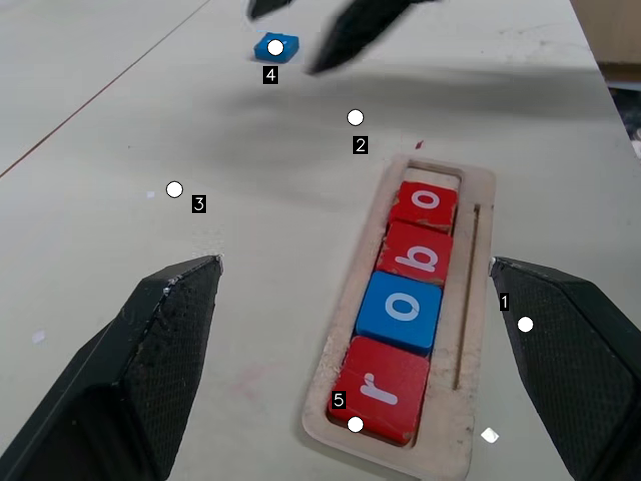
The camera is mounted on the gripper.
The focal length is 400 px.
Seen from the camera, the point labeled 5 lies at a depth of 14.0 centimeters.
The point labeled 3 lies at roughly 23.0 centimeters from the camera.
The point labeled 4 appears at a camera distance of 33.3 centimeters.
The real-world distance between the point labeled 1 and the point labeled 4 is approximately 31.9 centimeters.
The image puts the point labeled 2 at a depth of 27.8 centimeters.
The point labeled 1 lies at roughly 8.7 centimeters from the camera.
